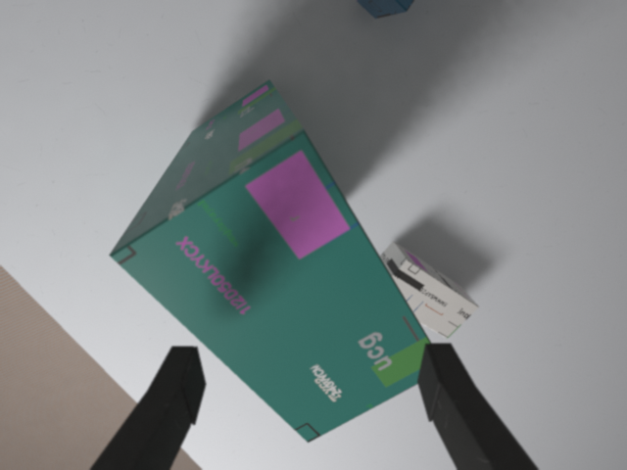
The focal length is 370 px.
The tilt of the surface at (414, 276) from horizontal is 0°.
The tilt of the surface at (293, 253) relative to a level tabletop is 0°.
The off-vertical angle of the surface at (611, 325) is 90°.
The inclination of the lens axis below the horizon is 62°.
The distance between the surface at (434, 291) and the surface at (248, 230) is 0.284 m.
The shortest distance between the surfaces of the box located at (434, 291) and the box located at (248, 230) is 0.068 m.
